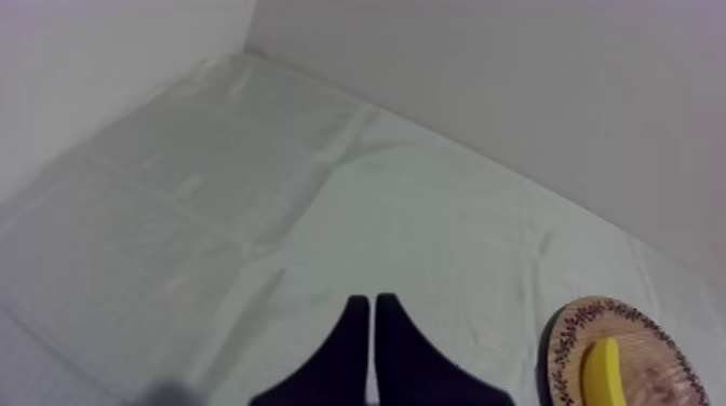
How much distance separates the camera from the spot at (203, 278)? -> 33.4 cm
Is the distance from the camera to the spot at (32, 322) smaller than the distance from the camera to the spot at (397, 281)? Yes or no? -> yes
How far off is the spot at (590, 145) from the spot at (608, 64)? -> 14.0 cm
